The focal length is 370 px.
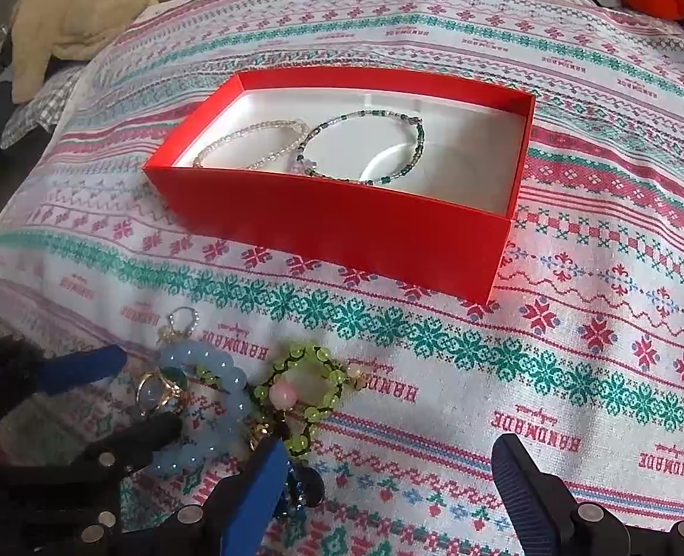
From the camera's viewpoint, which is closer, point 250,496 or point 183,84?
point 250,496

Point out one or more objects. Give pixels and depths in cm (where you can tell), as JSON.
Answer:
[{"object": "red box", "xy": [340, 219], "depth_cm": 14.6}, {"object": "patterned cloth", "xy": [626, 344], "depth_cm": 12.5}, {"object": "pale blue bead bracelet", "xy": [222, 403]}, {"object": "green bead bracelet", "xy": [305, 368]}]

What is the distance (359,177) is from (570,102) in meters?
0.202

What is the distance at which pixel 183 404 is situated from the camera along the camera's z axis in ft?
0.518

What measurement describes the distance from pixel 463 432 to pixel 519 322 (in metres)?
0.053

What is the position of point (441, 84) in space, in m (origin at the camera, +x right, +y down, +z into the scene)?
(0.047, -0.103, 0.168)

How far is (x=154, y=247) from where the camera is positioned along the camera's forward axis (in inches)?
8.66

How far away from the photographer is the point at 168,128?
281 millimetres

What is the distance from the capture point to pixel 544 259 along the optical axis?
0.519 feet

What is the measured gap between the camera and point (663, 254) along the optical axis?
142 mm

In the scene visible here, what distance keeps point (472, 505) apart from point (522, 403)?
45 millimetres

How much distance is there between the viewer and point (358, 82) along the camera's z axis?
18.8cm

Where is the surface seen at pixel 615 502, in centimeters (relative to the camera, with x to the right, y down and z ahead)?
(11.0, 8.7, 9.6)

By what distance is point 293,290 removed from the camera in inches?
6.87

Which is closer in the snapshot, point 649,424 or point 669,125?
point 649,424

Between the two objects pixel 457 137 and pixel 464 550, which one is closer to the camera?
pixel 464 550

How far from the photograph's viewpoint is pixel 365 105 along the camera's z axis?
18.9cm

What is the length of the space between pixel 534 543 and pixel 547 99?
0.286 meters
